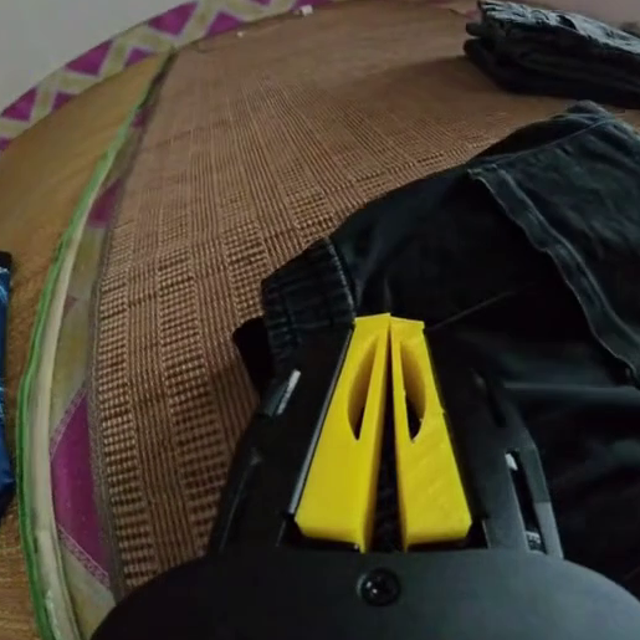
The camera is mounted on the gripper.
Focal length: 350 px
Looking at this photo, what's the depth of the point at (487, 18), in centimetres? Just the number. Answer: 39.4
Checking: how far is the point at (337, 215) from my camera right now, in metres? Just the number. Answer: 0.311
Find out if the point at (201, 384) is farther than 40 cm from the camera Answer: No.
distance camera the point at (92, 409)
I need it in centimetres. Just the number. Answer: 25.3
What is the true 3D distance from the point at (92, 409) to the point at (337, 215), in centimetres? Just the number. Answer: 26.6
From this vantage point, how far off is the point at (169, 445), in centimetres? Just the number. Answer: 22.6
